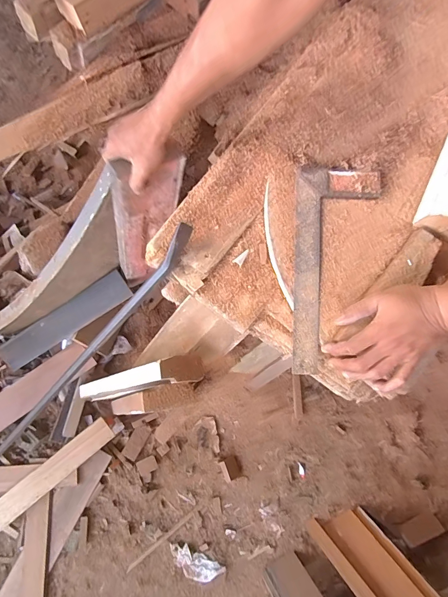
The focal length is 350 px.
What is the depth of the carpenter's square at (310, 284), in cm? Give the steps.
Edge pixels: (318, 166), (312, 376)
Real span ~ 30.6 cm
Apparent span = sqrt((318 - 312)**2 + (376 - 166)**2) = 210 px
Depth = focal length * real span / apparent span = 350 * 30.6 / 210 = 51.0 cm
